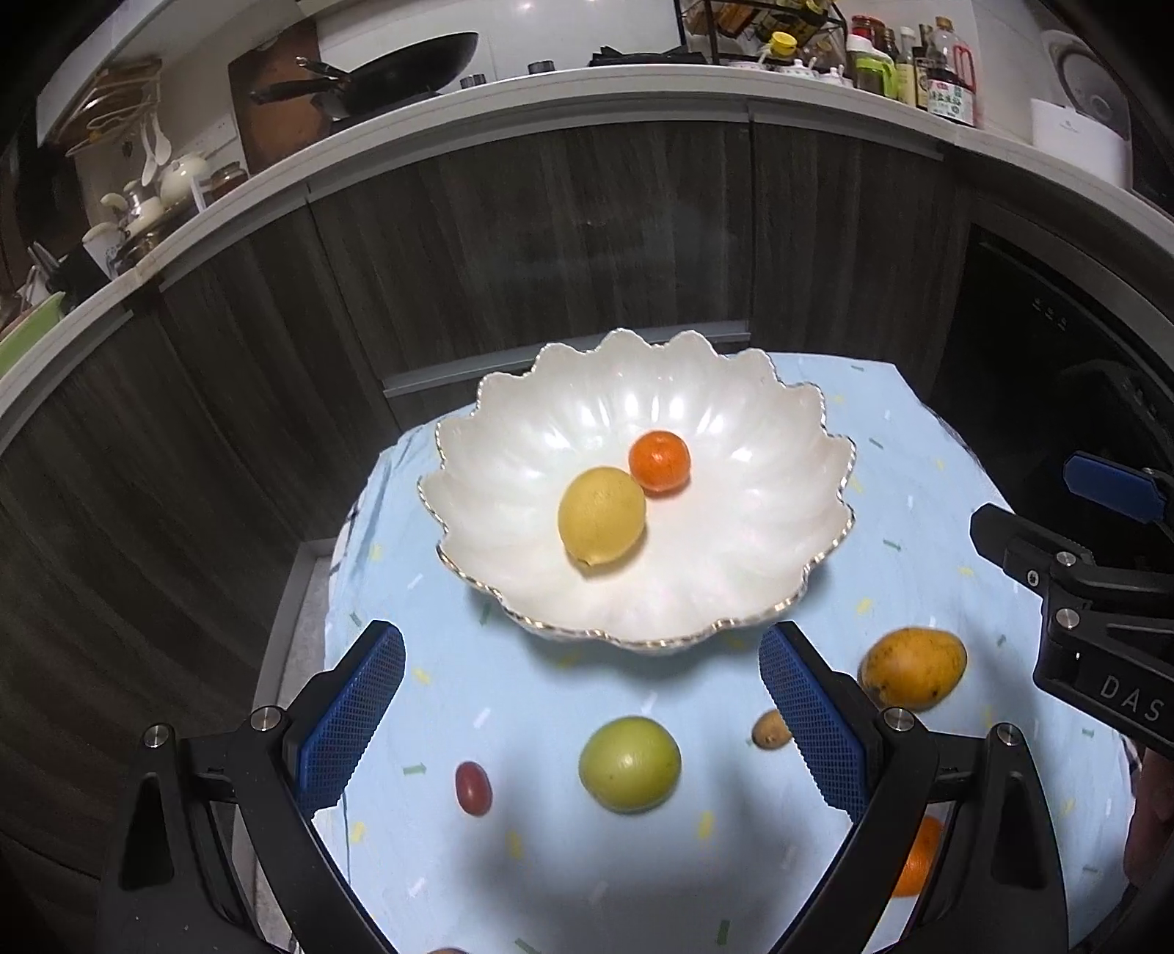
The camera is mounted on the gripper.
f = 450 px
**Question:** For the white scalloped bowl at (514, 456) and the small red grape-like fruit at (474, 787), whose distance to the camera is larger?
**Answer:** The white scalloped bowl.

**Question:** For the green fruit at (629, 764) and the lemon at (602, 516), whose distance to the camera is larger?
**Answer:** The lemon.

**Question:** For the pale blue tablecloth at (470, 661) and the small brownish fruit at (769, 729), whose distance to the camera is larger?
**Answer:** The pale blue tablecloth.

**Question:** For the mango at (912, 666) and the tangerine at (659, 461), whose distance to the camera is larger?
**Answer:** The tangerine.

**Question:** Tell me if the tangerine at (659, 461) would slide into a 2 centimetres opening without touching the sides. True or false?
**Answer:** False.

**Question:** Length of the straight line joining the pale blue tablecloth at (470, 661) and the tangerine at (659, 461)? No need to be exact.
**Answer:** About 7 inches.

